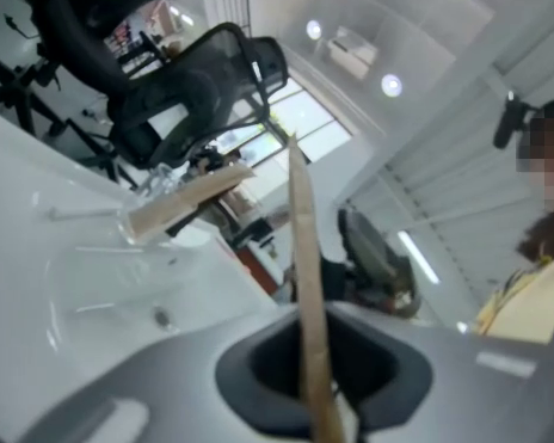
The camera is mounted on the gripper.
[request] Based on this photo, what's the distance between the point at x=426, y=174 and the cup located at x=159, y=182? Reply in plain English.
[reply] The 3D distance between the point at x=426, y=174 and the cup located at x=159, y=182 comes to 2.53 metres.
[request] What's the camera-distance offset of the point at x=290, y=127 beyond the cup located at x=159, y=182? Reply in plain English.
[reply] Depth-wise, the point at x=290, y=127 exceeds the cup located at x=159, y=182 by 4.33 metres.
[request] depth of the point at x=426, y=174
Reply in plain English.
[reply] From the lens, the point at x=426, y=174 is about 1.70 metres away.
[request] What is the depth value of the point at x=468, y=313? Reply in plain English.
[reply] In camera coordinates, the point at x=468, y=313 has a depth of 1.90 metres.
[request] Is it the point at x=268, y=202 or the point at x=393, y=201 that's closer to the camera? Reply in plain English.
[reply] Of the point at x=268, y=202 and the point at x=393, y=201, the shallower in depth is the point at x=393, y=201.
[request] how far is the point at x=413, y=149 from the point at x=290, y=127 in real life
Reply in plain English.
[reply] In the real scene, the point at x=290, y=127 and the point at x=413, y=149 are separated by 3.60 metres, point to point.
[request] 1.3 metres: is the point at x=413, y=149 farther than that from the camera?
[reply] Yes
